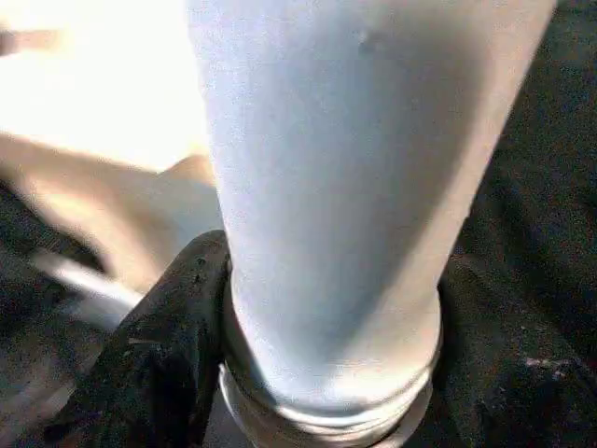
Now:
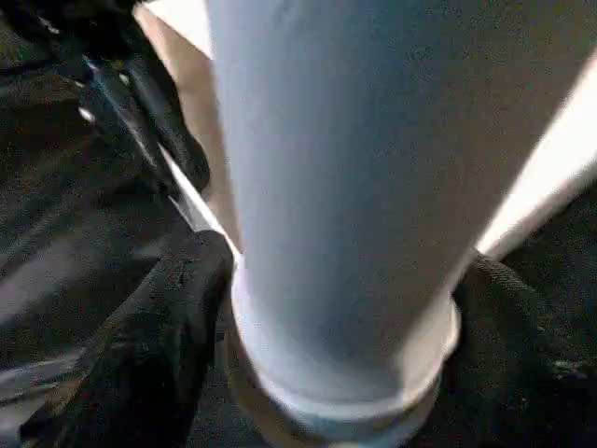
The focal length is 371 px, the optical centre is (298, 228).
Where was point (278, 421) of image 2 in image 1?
moved
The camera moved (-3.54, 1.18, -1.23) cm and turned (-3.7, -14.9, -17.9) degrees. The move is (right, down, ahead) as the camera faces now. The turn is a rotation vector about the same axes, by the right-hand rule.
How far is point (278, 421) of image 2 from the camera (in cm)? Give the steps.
Same point in image 1: it moved, so can't triangulate
Depth ≈ 8.2 cm
